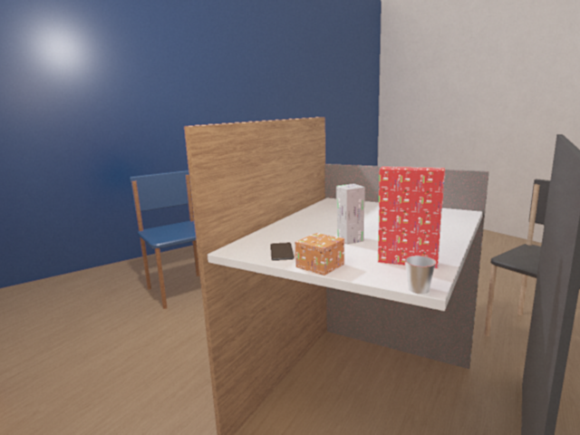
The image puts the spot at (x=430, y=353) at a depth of 2.01 m.
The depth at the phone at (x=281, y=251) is 1.31 m.
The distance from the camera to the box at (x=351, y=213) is 1.34 m.
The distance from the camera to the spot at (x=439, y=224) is 1.10 m.
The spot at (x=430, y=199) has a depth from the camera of 1.09 m.
